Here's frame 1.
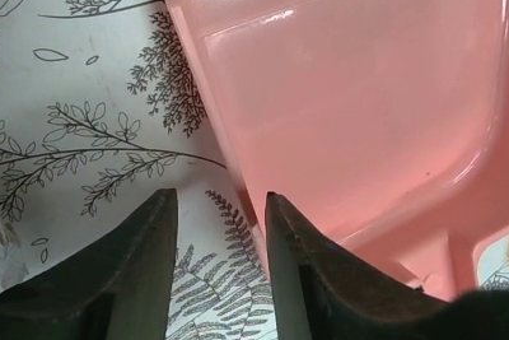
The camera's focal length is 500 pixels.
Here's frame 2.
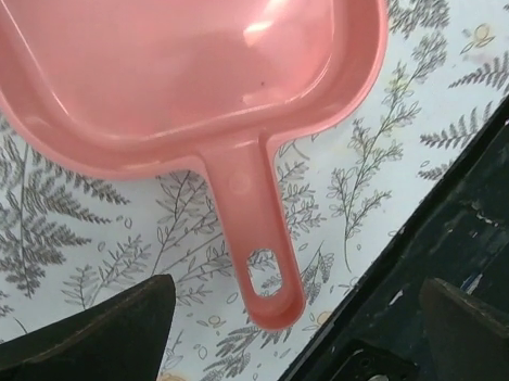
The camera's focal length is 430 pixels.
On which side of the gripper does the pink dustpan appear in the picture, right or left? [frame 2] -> left
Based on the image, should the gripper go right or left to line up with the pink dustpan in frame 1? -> right
